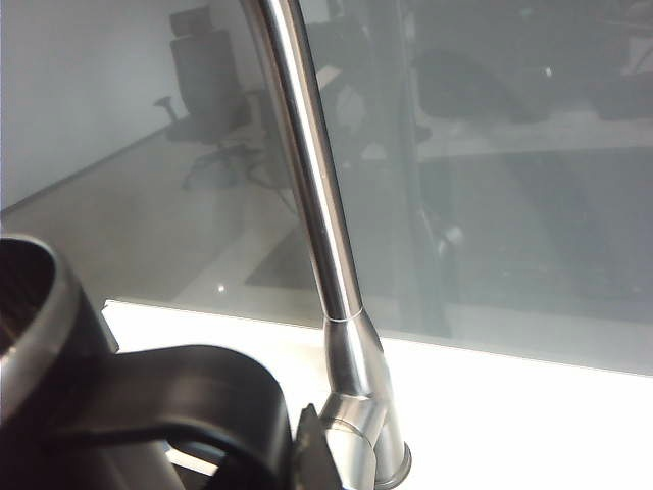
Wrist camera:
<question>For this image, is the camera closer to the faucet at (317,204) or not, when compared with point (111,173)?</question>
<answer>Yes</answer>
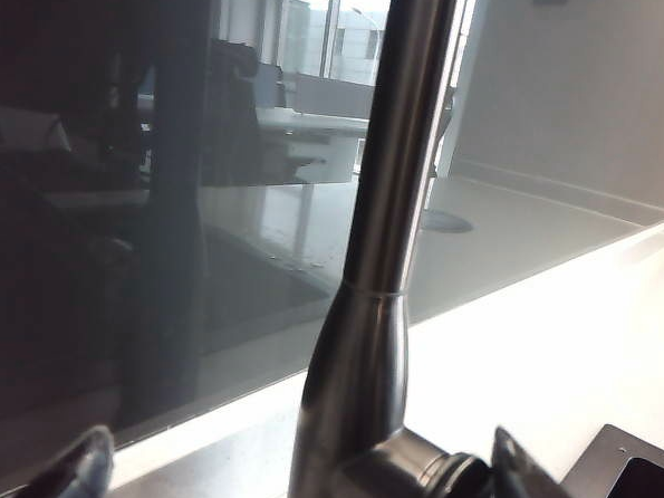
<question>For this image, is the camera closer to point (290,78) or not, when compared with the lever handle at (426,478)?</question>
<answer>No</answer>
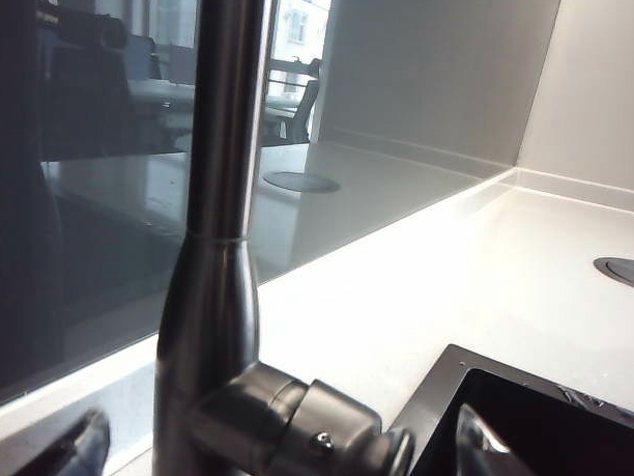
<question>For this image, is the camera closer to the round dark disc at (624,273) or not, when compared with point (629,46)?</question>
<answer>Yes</answer>
